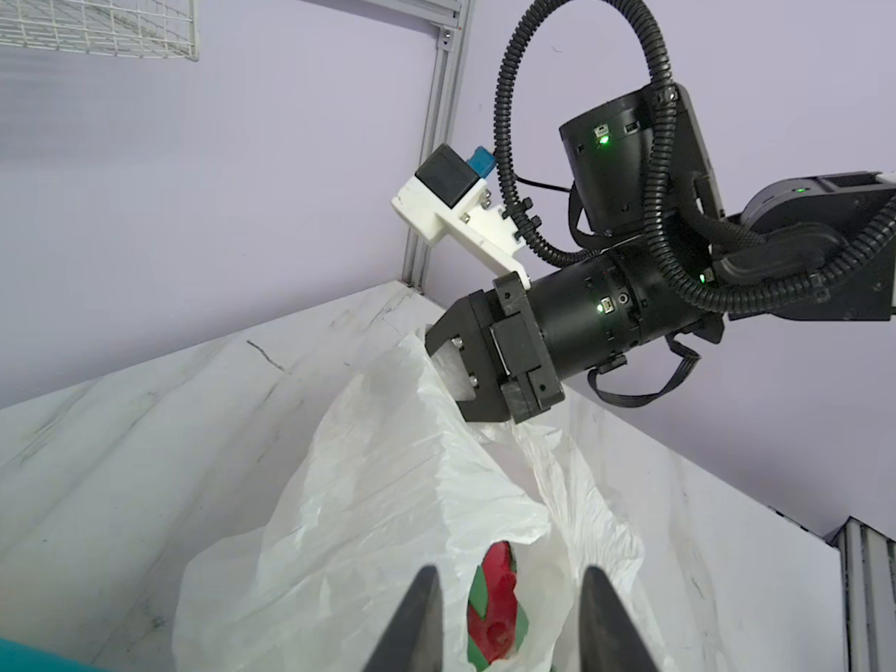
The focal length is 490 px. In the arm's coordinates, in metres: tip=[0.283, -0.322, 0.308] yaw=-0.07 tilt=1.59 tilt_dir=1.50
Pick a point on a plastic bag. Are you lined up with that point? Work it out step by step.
Plastic bag: at (409, 487)
Spot straight below the gripper: below the image
Gap right in the image ≈ -0.026 m
Gap up in the image ≈ 0.096 m
Image right, in the arm's axes = (cos(yaw), sin(yaw)) = (cos(-0.07), sin(-0.07)) = (0.998, -0.070)
Image up, in the arm's axes = (-sin(yaw), cos(yaw)) = (0.070, 0.998)
Move = gap right * image right + gap up * image up = -0.026 * (0.998, -0.070) + 0.096 * (0.070, 0.998) = (-0.019, 0.098) m
New position = tip + move = (0.283, -0.322) + (-0.019, 0.098) = (0.264, -0.224) m
Distance to move = sqrt((-0.019)^2 + 0.098^2) = 0.100 m
Lined up (within 0.02 m)? 0.100 >= 0.02, so no
